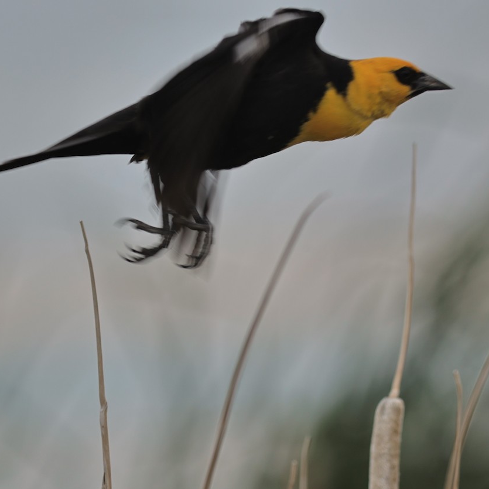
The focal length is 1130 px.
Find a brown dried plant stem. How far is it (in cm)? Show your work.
Location: (409, 283)
Edges: (397, 397), (416, 146)
Size in the image = sqrt((416 - 397)**2 + (397 - 146)**2) = 252 px
Physical size ~ 12.7 cm
Depth = focal length * physical size / size in the image = 1130 * 12.7 / 252 = 56.9 cm
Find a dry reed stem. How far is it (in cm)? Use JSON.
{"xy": [107, 482], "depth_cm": 53.6}
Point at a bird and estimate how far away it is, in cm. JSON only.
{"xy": [239, 116], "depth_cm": 63.1}
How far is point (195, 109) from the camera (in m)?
0.580
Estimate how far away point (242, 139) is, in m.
0.626
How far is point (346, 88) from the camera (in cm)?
71.3
